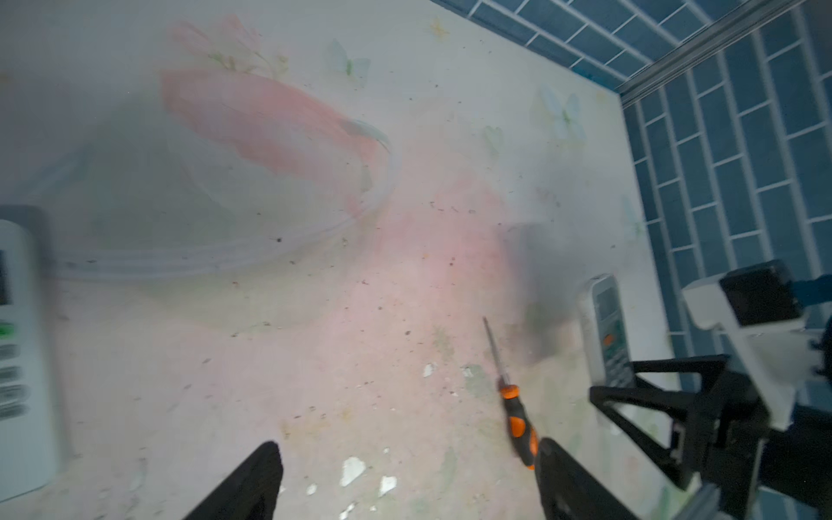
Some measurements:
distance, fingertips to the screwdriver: 260 millimeters.
